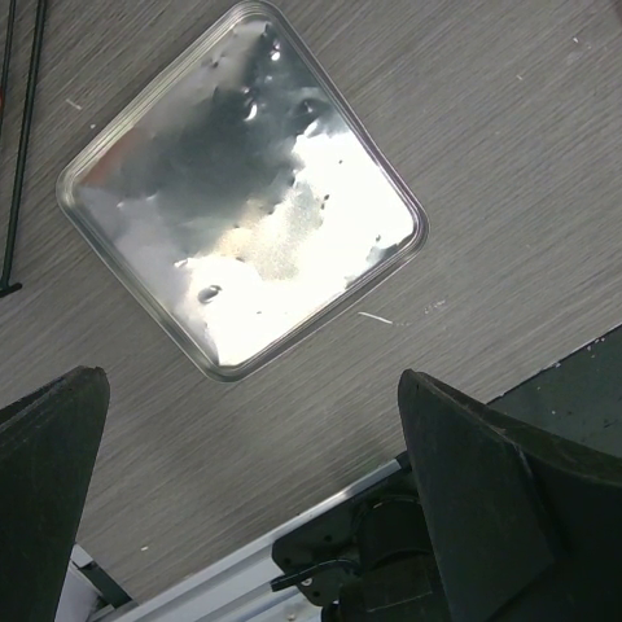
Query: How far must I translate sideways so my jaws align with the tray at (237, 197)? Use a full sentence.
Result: The sideways correction needed to align the end effector with the tray is 1.1 cm left.
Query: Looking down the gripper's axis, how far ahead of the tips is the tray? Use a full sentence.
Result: Only counting the approach direction, the tray is forward of the fingertip plane by 18.9 cm.
